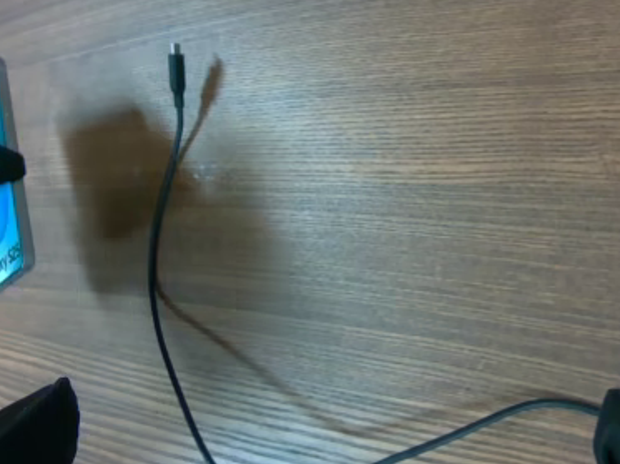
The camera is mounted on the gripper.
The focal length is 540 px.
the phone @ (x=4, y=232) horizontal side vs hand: left
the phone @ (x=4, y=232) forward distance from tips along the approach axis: 22.0 centimetres
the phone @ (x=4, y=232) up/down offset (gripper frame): down: 7.3 centimetres
